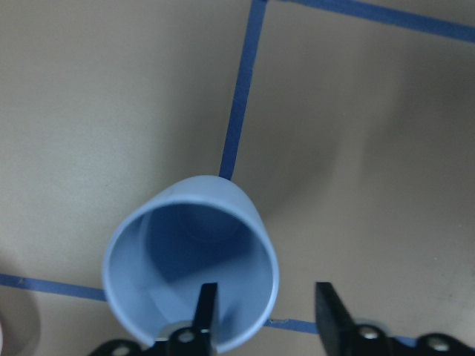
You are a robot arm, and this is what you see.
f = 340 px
<question>Please report the left/right offset of the cup @ (189, 268) from the gripper.</question>
<answer>I'd say 0.045m to the left.</answer>
<question>Work out how far the cup @ (189, 268) is from the camera's viewpoint.</question>
<answer>0.221m.</answer>
